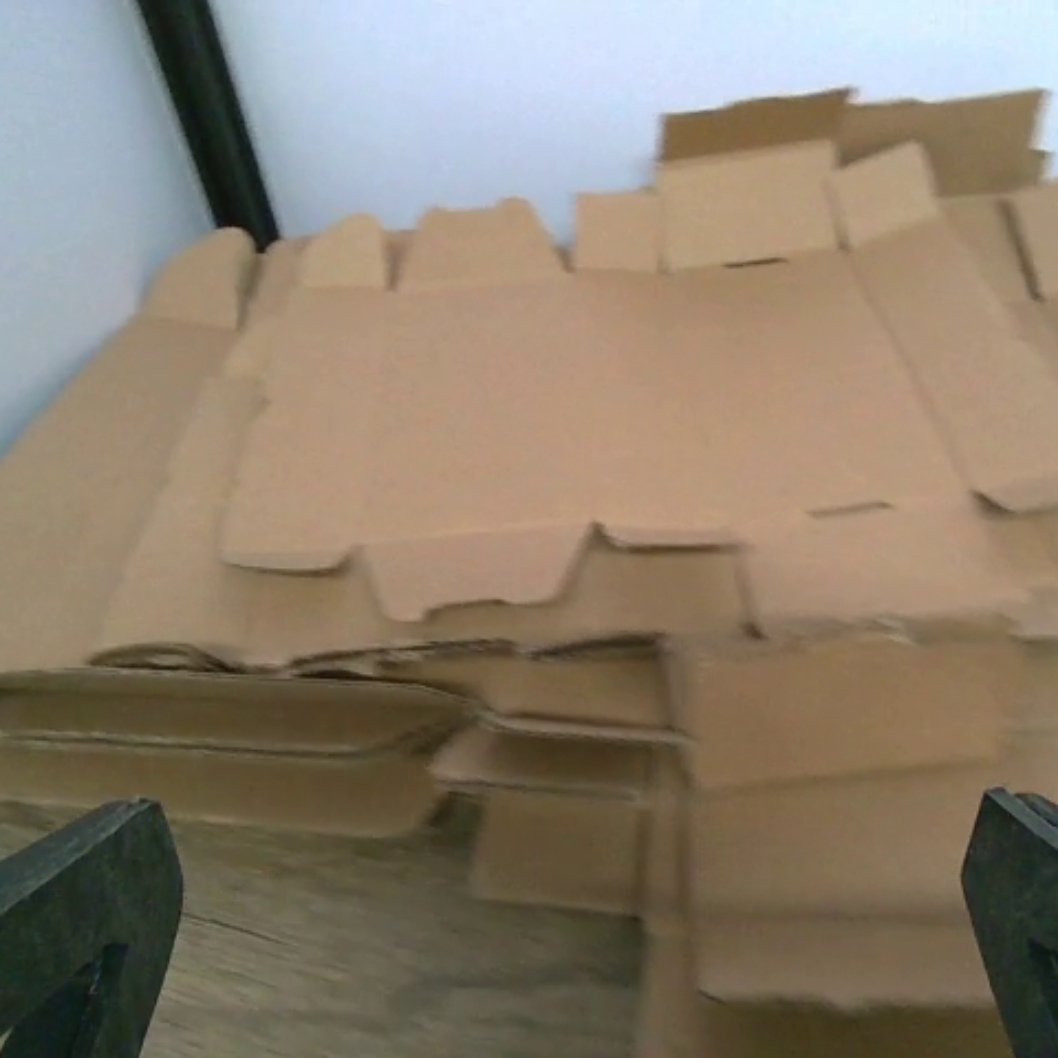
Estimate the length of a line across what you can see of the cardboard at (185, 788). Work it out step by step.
Real span ≈ 1.9 cm
Edges: (185, 818), (187, 750)
Span in pixels = √((187 − 185)² + (818 − 750)²) = 68 px
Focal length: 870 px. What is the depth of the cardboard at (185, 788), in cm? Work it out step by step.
Distance = focal length × real span / span in pixels = 870 × 1.9 / 68 = 24.3 cm
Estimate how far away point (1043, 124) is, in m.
0.426
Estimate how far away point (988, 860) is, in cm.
9.1
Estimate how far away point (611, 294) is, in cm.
42.5
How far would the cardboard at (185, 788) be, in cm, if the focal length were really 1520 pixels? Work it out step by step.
Distance = focal length × real span / span in pixels = 1520 × 1.9 / 68 = 42.5 cm
